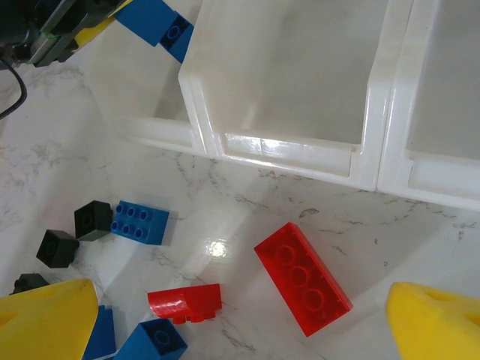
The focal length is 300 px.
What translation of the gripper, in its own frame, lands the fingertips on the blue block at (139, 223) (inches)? 3.6 inches left, 2.8 inches down and 6.1 inches forward.
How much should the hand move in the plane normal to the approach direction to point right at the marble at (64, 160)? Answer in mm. 228 millimetres left and 59 millimetres down.
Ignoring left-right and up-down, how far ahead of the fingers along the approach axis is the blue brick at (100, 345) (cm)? 10.2 centimetres.
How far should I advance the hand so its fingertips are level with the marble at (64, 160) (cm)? 27.9 centimetres.
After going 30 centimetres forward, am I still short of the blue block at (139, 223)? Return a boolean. False
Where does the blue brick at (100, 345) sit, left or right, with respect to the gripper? Left.
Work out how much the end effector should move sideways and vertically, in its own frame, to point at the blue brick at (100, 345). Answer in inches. 4.8 inches left and 6.5 inches down.
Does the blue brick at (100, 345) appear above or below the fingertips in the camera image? Below.
